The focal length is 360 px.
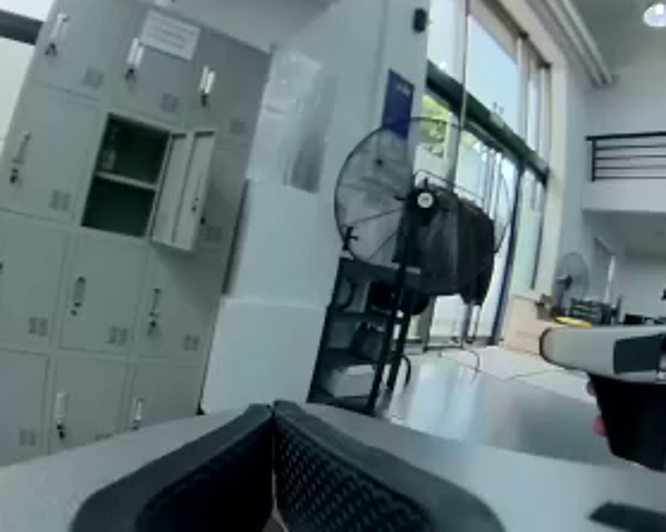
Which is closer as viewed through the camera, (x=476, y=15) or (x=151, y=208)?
(x=151, y=208)

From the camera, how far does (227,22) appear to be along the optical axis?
63.95 inches

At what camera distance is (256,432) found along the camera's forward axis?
98mm

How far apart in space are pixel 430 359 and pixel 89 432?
9.028 ft

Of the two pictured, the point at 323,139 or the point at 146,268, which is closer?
the point at 146,268

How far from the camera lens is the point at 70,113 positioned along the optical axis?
0.935m

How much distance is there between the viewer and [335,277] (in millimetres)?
1694

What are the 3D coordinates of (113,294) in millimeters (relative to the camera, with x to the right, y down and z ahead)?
(-769, 117, 1129)

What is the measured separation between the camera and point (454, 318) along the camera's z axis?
3804 mm

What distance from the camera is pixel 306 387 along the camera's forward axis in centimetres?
164.1

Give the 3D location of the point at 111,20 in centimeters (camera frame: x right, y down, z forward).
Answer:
(-76.3, -88.2, 95.0)

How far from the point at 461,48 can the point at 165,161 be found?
3.542 m

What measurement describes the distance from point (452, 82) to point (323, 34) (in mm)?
1806

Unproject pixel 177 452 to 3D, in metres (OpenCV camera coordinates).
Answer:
(-0.035, 0.045, 0.076)

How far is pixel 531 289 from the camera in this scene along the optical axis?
16.347 feet

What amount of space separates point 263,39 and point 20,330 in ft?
6.135

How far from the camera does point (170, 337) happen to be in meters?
1.285

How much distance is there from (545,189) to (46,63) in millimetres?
5878

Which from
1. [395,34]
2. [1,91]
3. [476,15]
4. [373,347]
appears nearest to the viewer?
[1,91]

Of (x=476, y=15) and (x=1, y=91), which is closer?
(x=1, y=91)

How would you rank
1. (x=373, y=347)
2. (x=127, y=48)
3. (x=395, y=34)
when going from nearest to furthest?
(x=127, y=48)
(x=373, y=347)
(x=395, y=34)

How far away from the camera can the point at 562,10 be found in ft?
13.403

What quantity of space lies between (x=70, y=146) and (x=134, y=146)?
0.922 ft
